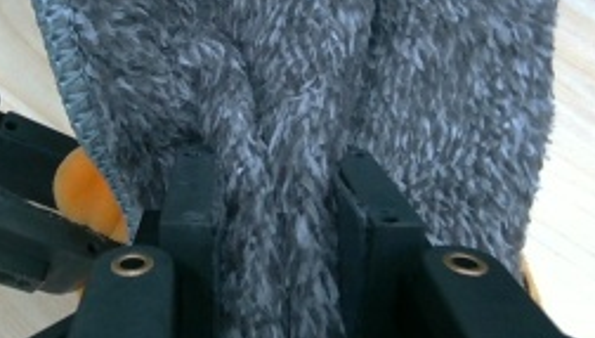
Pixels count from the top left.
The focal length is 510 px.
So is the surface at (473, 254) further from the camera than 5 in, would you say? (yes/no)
No.

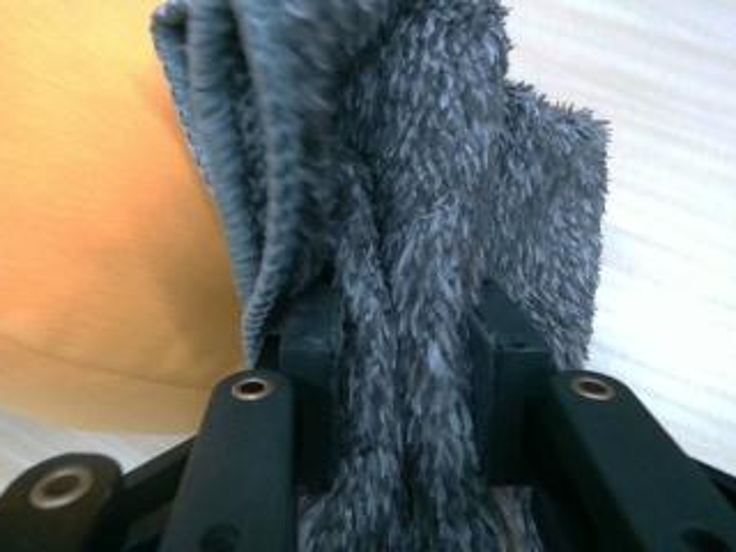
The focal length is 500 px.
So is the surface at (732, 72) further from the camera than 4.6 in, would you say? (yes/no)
Yes.

